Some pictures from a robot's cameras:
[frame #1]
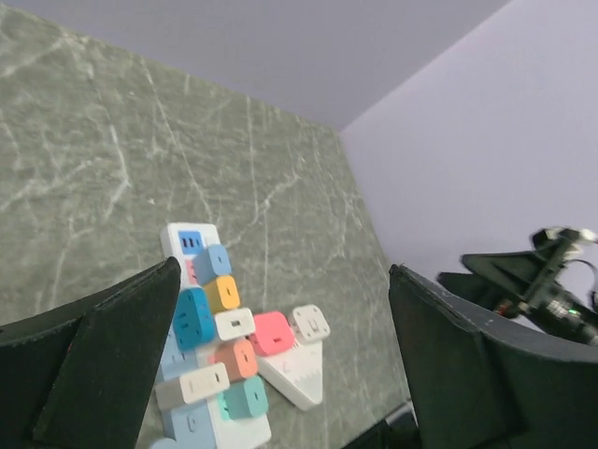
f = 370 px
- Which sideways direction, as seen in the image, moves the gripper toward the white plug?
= left
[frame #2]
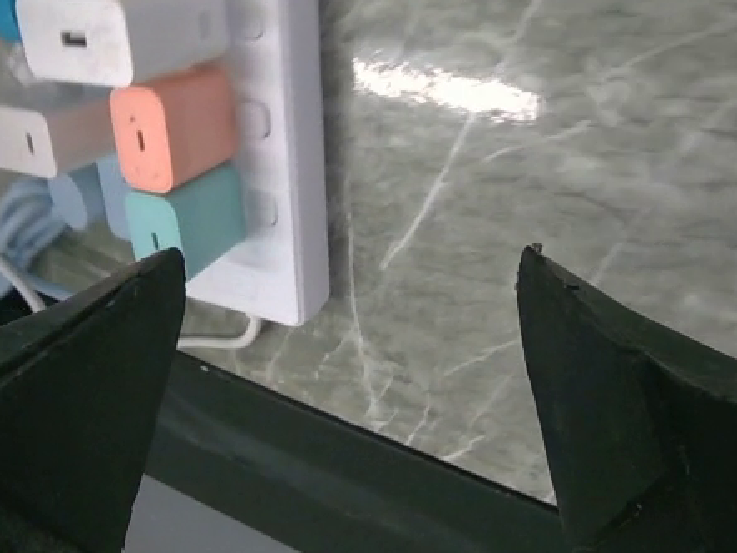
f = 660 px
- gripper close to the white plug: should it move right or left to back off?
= right
